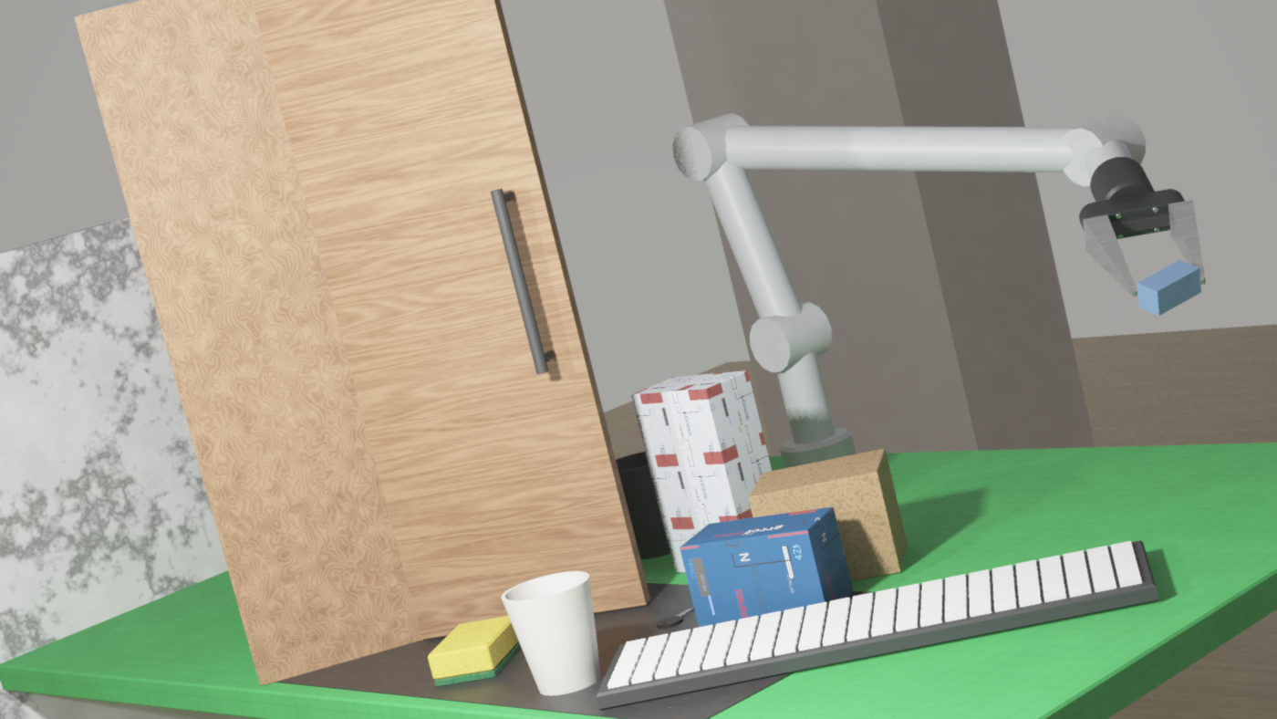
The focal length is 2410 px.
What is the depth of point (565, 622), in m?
1.92
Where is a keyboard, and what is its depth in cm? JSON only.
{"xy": [879, 624], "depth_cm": 185.4}
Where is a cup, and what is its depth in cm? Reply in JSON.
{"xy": [556, 630], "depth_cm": 192.1}
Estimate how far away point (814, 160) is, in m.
2.45
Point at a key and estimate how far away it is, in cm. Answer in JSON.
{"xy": [673, 620], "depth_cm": 206.6}
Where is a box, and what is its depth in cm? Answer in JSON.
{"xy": [701, 451], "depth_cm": 217.6}
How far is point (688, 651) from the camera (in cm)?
190.7
